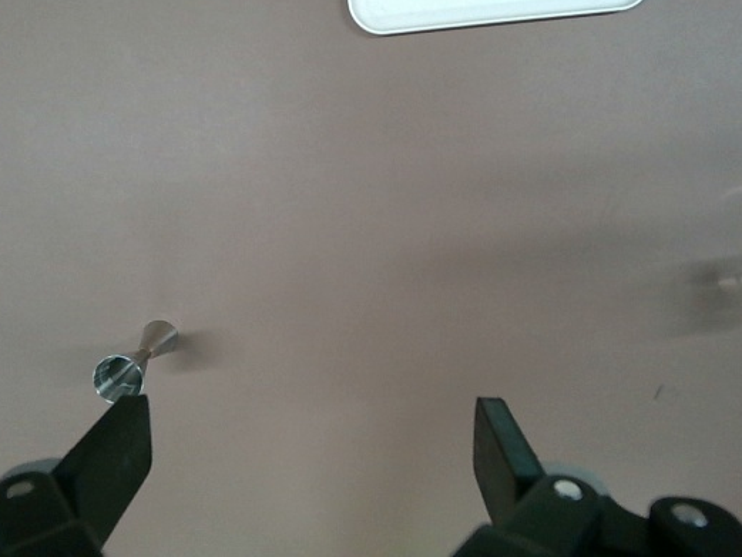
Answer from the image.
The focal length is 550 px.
I need to center on the jigger seen at 133,365. Shift left or right? Use a full sentence.
Relative to the end effector, the jigger seen at 133,365 falls on the left.

